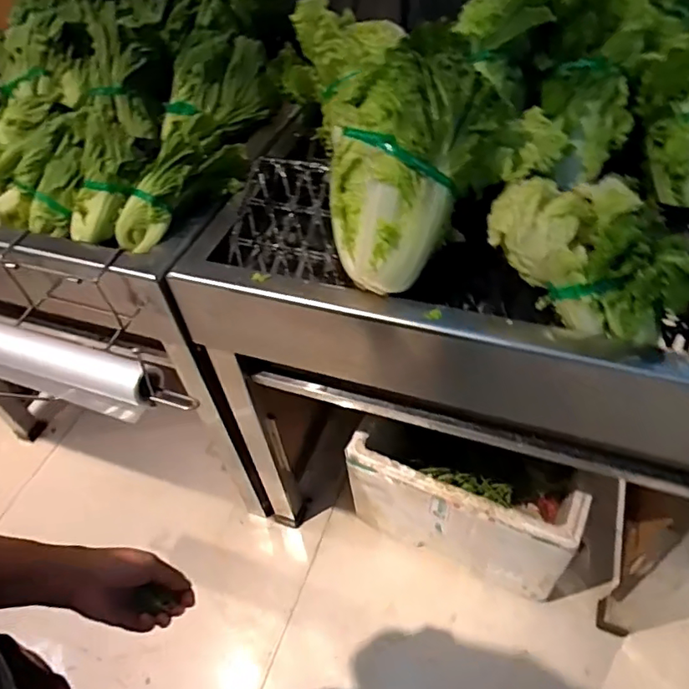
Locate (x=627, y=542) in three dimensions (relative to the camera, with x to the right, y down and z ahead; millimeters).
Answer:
(582, 407, 1142)

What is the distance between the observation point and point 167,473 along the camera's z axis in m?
1.523

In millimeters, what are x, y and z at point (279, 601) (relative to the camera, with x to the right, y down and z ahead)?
(-148, 589, 1269)

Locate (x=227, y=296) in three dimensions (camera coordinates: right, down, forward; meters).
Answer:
(-0.154, -0.063, 0.734)

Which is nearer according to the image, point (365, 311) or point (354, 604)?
point (365, 311)

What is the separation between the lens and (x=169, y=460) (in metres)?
1.528

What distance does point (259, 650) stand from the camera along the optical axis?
1.205 m

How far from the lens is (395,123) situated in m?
0.584

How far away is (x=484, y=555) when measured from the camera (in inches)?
46.69

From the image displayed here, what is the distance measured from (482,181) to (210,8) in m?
0.686

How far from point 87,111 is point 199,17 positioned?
33.4 cm

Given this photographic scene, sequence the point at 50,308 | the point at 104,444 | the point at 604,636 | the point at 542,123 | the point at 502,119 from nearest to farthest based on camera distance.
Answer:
the point at 502,119
the point at 542,123
the point at 50,308
the point at 604,636
the point at 104,444

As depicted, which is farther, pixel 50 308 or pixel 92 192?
pixel 50 308

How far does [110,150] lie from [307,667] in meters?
1.065

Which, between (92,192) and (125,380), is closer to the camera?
(125,380)

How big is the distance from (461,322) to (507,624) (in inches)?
33.16

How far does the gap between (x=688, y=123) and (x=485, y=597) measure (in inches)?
38.74

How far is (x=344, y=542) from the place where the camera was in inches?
52.52

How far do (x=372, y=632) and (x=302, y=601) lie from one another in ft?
0.564

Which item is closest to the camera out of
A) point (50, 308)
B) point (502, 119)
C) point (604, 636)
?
point (502, 119)

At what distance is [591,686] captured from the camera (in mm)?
1140

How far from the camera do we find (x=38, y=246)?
81.3 cm

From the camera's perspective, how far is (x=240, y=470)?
145.4 centimetres
